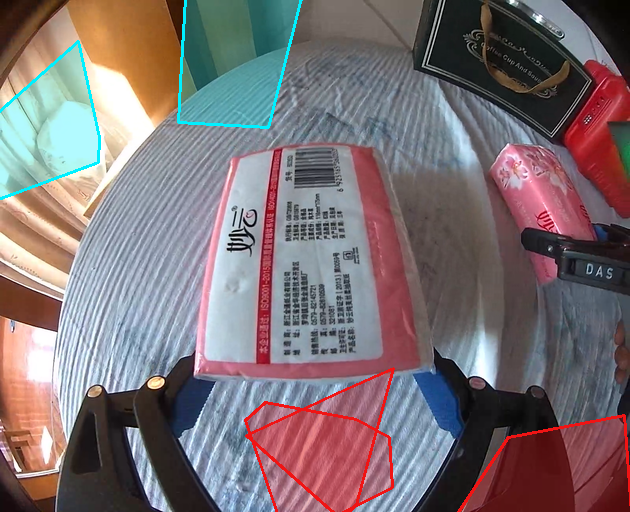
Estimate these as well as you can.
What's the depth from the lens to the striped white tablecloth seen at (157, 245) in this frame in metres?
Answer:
0.156m
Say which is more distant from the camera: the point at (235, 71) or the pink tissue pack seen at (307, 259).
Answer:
the point at (235, 71)
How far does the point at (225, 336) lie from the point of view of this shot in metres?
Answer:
0.078m
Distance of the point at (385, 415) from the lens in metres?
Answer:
0.114m
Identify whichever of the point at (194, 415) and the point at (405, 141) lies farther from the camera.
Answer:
the point at (405, 141)
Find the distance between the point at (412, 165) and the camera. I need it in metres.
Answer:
0.170m
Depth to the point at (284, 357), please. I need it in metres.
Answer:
0.074m
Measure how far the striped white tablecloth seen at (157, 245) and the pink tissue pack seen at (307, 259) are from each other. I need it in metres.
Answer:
0.135m
